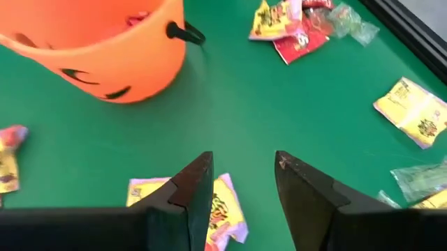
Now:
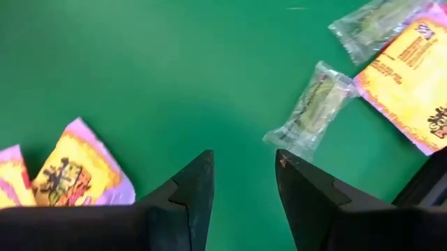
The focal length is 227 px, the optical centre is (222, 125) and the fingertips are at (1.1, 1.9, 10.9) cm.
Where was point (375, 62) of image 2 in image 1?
[421, 204]
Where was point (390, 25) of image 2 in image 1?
[432, 184]
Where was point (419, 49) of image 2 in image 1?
out of view
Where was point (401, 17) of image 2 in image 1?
[441, 181]
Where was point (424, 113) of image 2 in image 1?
out of view
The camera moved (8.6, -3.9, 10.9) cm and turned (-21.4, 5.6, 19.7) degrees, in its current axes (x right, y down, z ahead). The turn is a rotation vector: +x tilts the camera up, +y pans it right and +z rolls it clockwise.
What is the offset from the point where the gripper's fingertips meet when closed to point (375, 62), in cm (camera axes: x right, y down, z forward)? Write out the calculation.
Match in image 1: (421, 204)
Lens distortion: small
With the camera's turn undone = (421, 204) rotated by (21.4, -5.6, -19.7) degrees = (384, 54)
Disparity in x = 384 - 375 = 9 px, too small to triangulate
Estimated depth: about 16.8 cm
Right of the camera: about 11.5 cm
Down from the camera: about -4.7 cm
Offset = (right, down, depth) - fingertips = (11.5, -4.7, 16.8) - (1.1, 1.9, 10.9) = (10.4, -6.6, 5.9) cm
Between the fingers? no
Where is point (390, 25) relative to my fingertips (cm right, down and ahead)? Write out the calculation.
Match in image 1: (432, 184)
Lens distortion: small
With the camera's turn undone = (432, 184) rotated by (21.4, -5.6, -19.7) degrees = (393, 31)
Disparity in y = 31 - 25 = 6 px, too small to triangulate
Estimated depth: about 16.5 cm
Right of the camera: about 12.4 cm
Down from the camera: about -7.4 cm
Offset = (right, down, depth) - fingertips = (12.4, -7.4, 16.5) - (1.1, 1.9, 10.9) = (11.3, -9.3, 5.6) cm
Between the fingers? no
